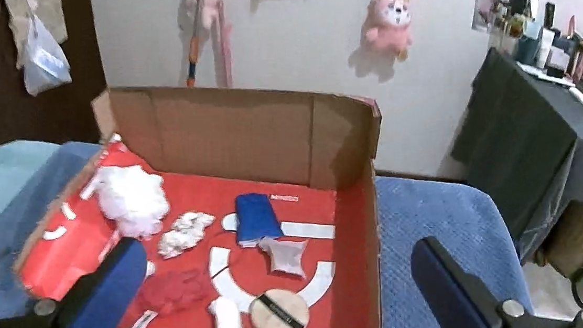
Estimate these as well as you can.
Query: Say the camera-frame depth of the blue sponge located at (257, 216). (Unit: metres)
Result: 0.381 m from the camera.
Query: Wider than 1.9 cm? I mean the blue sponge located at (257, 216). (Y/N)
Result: Y
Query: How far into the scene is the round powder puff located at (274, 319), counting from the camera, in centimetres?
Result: 26.8 cm or so.
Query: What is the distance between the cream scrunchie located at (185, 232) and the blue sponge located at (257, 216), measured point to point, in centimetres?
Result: Close to 9.0 cm.
